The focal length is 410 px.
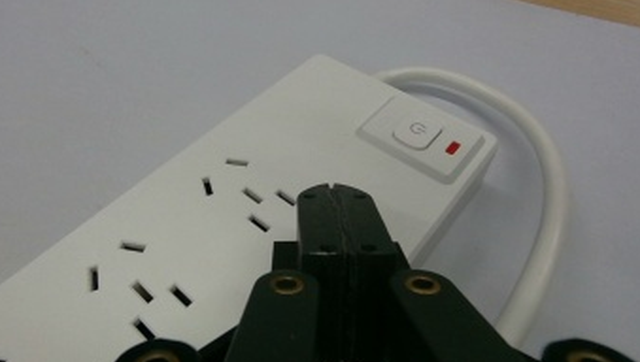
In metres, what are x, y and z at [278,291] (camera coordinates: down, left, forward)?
(0.020, 0.007, 0.072)

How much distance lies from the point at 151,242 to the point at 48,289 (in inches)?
1.20

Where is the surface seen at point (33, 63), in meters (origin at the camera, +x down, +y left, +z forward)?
(-0.065, 0.157, 0.216)

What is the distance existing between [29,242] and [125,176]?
4.3cm

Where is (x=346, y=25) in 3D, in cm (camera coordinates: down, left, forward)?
(-9.1, -1.5, 24.3)

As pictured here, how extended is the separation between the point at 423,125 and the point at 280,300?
0.333ft

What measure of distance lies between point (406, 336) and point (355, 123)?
10.0 centimetres

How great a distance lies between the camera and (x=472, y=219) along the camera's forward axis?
158mm

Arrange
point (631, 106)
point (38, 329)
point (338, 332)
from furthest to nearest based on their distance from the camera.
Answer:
point (631, 106), point (38, 329), point (338, 332)

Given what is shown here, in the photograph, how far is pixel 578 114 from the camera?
198mm

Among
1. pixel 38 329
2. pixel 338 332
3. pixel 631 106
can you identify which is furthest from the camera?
pixel 631 106

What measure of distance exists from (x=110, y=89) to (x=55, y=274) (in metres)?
0.120

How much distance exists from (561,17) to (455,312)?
0.249 meters

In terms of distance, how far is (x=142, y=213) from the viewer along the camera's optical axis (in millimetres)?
126

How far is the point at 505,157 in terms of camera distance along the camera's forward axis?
0.179m

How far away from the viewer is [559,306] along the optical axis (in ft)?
0.451

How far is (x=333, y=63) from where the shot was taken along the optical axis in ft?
0.585

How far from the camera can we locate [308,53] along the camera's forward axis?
224mm

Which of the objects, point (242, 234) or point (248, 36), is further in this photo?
point (248, 36)

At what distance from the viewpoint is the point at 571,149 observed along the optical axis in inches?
7.20

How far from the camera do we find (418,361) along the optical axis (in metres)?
0.061

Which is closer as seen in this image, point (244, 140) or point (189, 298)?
point (189, 298)
